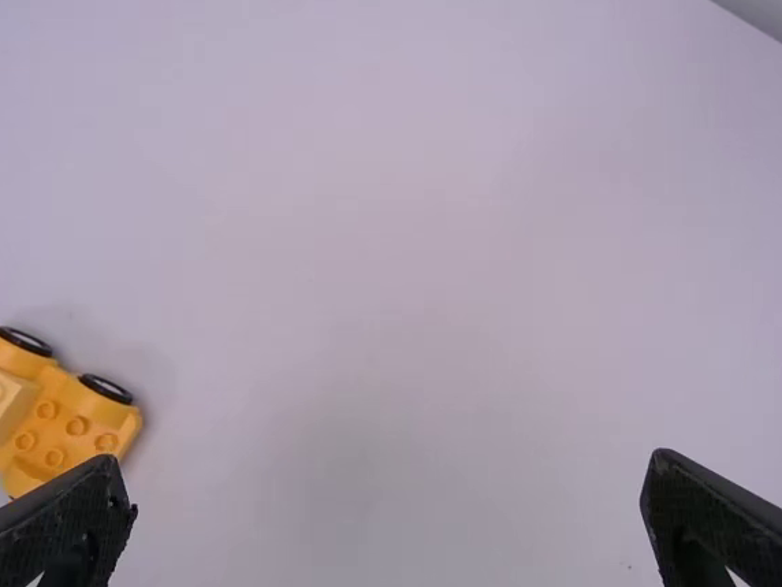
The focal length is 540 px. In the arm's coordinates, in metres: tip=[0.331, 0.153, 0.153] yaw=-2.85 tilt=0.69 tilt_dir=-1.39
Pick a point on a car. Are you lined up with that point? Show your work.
Car: at (77, 426)
Spot straight below the gripper: (354, 441)
Error right in the image ~ -0.130 m
Error up in the image ~ 0.009 m
Image right, in the arm's axes = (cos(yaw), sin(yaw)) = (cos(-2.85), sin(-2.85)) = (-0.958, -0.287)
Image up, in the arm's axes = (-sin(yaw), cos(yaw)) = (0.287, -0.958)
Move = error right * image right + error up * image up = -0.130 * (-0.958, -0.287) + 0.009 * (0.287, -0.958) = (0.127, 0.029) m
New position = tip + move = (0.331, 0.153) + (0.127, 0.029) = (0.458, 0.182) m
Distance to move = sqrt(0.127**2 + 0.029**2) = 0.130 m
Lined up (within 0.02 m)? 0.130 >= 0.02, so no
